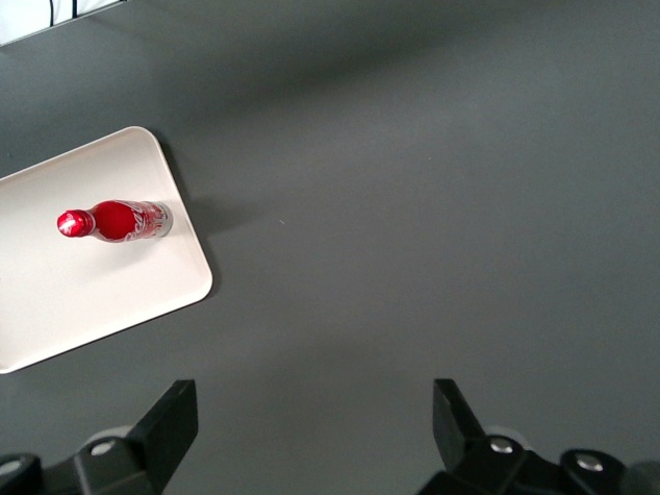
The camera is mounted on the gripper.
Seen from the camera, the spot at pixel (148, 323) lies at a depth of 58.8 cm.
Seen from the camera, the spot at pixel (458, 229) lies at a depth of 57.2 cm.
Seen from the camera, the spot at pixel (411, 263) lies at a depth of 57.6 cm.
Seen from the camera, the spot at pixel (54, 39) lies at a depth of 56.3 cm.
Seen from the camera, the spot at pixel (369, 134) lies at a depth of 56.5 cm.
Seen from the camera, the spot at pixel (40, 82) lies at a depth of 56.8 cm.
